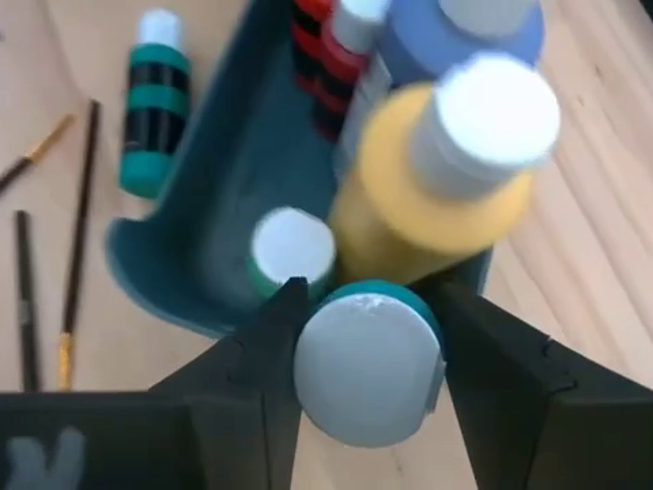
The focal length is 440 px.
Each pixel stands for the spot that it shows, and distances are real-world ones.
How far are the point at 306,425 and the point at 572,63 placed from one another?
0.967 ft

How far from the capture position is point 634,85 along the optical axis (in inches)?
11.89

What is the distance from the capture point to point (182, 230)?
0.720ft

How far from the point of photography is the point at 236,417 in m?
0.049

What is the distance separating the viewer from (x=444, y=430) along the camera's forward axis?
237mm

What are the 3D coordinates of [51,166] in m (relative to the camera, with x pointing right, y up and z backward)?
(-0.152, 0.043, -0.247)

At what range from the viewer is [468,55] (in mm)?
123

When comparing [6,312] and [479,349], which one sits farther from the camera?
[6,312]

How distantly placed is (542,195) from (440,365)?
23.2cm

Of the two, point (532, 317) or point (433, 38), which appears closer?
point (433, 38)

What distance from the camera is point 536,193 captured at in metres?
0.275

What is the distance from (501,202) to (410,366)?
0.055m

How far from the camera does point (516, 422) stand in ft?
0.221

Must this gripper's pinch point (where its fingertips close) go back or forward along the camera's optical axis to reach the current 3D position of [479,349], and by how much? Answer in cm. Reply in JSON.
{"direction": "back", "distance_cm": 2.9}

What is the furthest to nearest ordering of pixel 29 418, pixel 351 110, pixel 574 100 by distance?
pixel 574 100
pixel 351 110
pixel 29 418

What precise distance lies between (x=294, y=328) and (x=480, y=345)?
3.4 cm

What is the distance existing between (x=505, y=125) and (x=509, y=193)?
0.027 meters

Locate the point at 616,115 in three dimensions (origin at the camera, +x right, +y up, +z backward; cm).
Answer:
(20.0, 8.9, -29.5)

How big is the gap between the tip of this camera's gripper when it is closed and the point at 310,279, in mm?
46

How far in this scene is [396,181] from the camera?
0.371ft

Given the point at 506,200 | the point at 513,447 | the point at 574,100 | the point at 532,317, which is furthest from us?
the point at 574,100

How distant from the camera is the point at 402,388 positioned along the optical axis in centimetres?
8.0

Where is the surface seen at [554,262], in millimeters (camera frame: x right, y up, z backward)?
(140, -11, -266)

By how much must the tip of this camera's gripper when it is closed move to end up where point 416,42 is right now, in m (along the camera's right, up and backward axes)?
(0.012, 0.078, -0.019)

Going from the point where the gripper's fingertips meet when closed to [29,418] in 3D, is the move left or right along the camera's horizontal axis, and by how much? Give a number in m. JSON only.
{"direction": "left", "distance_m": 0.038}

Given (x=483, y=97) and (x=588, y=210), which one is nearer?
(x=483, y=97)

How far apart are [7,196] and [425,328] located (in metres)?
0.252
